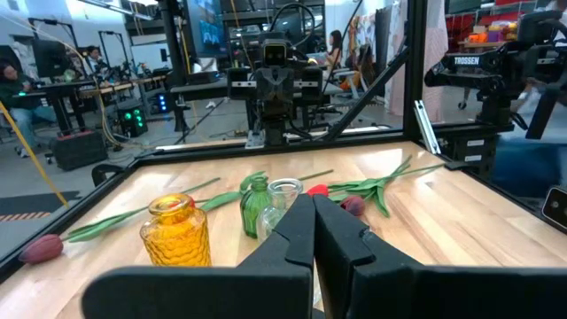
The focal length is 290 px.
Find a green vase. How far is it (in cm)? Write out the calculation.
Pixel: (257, 199)
Edge pixels: (244, 229), (265, 177)
Apparent size = √((265 − 244)² + (229 − 177)²) = 56 px
Physical size ≈ 8.2 cm
Depth = focal length × physical size ÷ apparent size = 290 × 8.2 ÷ 56 = 42.5 cm
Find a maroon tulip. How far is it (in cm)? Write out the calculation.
Pixel: (44, 249)
Edge pixels: (35, 241), (45, 260)
Apparent size = √((45 − 35)² + (260 − 241)²) = 21 px
Physical size ≈ 3.1 cm
Depth = focal length × physical size ÷ apparent size = 290 × 3.1 ÷ 21 = 42.8 cm
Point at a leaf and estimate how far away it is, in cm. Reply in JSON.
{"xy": [227, 198], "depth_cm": 51.8}
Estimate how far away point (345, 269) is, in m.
0.066
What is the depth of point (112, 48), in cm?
490.1
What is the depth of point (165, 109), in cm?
560.1
